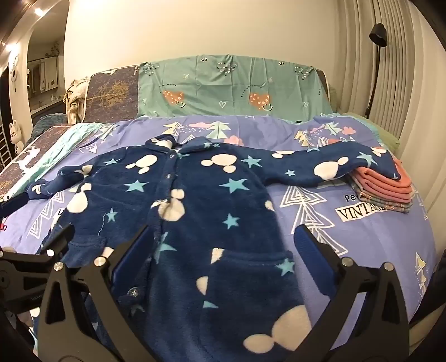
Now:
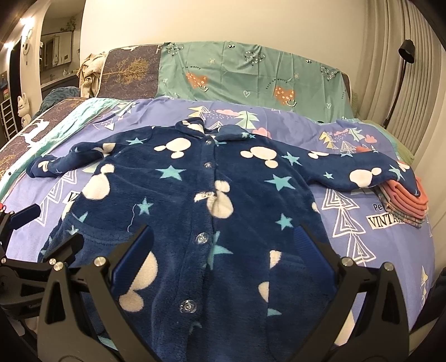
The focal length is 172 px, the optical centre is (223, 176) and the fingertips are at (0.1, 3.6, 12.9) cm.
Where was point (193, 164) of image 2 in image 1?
[155, 177]
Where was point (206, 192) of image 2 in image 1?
[161, 200]
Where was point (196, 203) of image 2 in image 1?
[151, 210]
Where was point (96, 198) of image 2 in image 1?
[77, 211]
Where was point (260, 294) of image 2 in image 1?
[197, 287]
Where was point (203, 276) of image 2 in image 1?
[147, 268]
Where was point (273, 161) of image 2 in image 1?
[232, 166]
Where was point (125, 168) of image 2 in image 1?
[99, 185]
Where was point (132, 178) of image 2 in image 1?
[104, 193]
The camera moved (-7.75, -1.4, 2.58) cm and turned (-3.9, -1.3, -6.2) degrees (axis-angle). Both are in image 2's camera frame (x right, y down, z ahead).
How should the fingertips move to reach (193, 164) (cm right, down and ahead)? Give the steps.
Match in image 1: (155, 177)
Lens distortion: too large to triangulate
Depth by eye ≈ 32.3 cm
Right of the camera = (x - centre x) · depth / focal length = (193 - 223) · 32.3 / 172 = -5.6 cm
Down from the camera = (y - centre y) · depth / focal length = (164 - 176) · 32.3 / 172 = -2.3 cm
From the fingertips = (right, down, depth) - fingertips = (-5.6, -2.3, 32.3) - (0.1, 3.6, 12.9) = (-5.7, -5.9, 19.4) cm
If I closed now, would that point be between the fingertips? no
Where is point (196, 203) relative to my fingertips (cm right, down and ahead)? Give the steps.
Match in image 1: (151, 210)
Lens distortion: too large to triangulate
Depth by eye ≈ 23.4 cm
Right of the camera = (x - centre x) · depth / focal length = (196 - 223) · 23.4 / 172 = -3.7 cm
Down from the camera = (y - centre y) · depth / focal length = (203 - 176) · 23.4 / 172 = 3.7 cm
From the fingertips = (right, down, depth) - fingertips = (-3.7, 3.7, 23.4) - (0.1, 3.6, 12.9) = (-3.8, 0.1, 10.5) cm
If I closed now, would that point be between the fingertips? no
